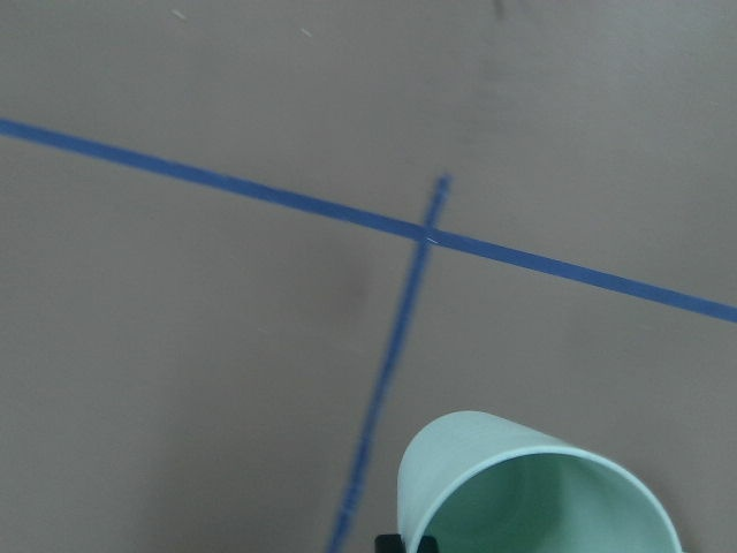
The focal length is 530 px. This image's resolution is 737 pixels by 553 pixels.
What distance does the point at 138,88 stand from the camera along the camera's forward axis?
1.027 ft

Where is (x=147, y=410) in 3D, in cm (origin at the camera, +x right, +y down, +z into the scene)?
(-13.4, 8.0, 32.4)

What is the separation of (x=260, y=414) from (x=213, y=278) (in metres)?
0.088

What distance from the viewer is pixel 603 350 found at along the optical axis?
13.72 inches

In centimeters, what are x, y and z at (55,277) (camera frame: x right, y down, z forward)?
(-18.5, -0.1, 31.5)

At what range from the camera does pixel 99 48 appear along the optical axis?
0.310 meters

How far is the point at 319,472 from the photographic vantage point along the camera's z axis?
0.334 meters

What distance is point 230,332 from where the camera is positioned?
1.068 ft

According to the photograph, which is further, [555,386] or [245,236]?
[555,386]

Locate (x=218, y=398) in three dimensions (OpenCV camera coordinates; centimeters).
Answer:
(-9.2, 7.3, 32.7)

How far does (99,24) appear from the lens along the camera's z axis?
30.9 cm

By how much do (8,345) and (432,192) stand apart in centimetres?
27.0

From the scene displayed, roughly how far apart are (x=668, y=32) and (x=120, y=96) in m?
0.341

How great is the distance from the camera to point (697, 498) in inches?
14.17

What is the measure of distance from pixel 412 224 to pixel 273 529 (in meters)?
0.209

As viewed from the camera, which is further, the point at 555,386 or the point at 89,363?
the point at 555,386

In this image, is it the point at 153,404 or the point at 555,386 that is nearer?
the point at 153,404

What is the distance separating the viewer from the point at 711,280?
353 millimetres

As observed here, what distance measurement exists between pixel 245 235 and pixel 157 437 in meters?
0.134

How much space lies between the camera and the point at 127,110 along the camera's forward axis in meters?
0.313

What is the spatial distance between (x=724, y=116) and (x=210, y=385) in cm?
37.0
